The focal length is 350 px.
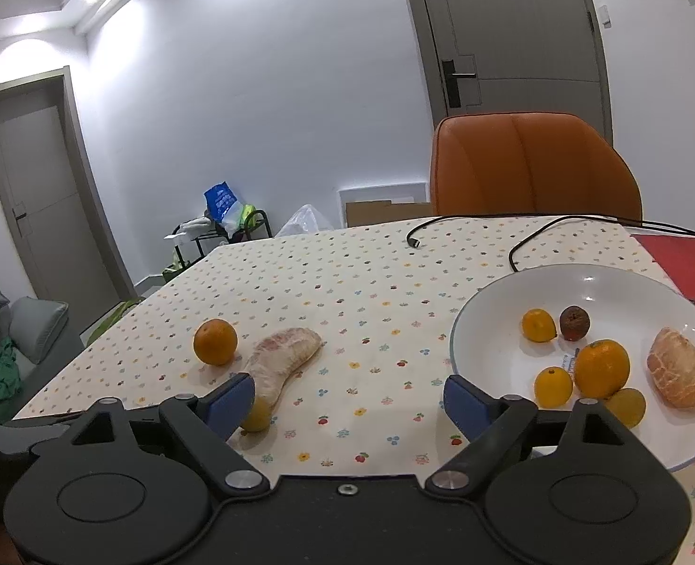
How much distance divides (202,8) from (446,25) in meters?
1.382

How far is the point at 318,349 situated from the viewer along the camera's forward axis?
295 millimetres

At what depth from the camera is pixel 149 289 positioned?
103.08 inches

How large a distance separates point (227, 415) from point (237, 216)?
1916 mm

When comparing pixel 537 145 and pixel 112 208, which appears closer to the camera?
pixel 537 145

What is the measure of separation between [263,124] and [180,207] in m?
0.873

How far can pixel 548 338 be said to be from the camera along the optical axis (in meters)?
0.226

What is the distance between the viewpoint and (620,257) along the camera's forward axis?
0.324 m

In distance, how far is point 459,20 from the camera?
3.944 ft

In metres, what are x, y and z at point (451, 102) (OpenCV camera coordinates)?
(0.472, -0.822, 1.411)

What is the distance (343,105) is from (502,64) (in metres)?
0.786

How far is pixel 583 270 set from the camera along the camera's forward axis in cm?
25.2

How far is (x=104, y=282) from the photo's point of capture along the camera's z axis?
2.359 metres

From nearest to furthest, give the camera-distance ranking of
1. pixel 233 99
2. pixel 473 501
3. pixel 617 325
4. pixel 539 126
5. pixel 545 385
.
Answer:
pixel 473 501 → pixel 545 385 → pixel 617 325 → pixel 539 126 → pixel 233 99

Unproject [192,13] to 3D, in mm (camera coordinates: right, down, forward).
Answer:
(-922, -1612, 1494)

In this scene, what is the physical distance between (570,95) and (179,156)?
87.74 inches

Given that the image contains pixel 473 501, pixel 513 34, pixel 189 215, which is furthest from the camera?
pixel 189 215

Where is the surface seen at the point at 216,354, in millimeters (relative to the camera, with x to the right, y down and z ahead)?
(-114, 62, 289)

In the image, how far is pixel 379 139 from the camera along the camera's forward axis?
63.26 inches

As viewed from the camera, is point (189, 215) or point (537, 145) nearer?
point (537, 145)

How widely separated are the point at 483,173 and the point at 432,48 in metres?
1.144

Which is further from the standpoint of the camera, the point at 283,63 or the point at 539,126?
the point at 283,63

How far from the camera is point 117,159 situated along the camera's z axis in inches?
85.14
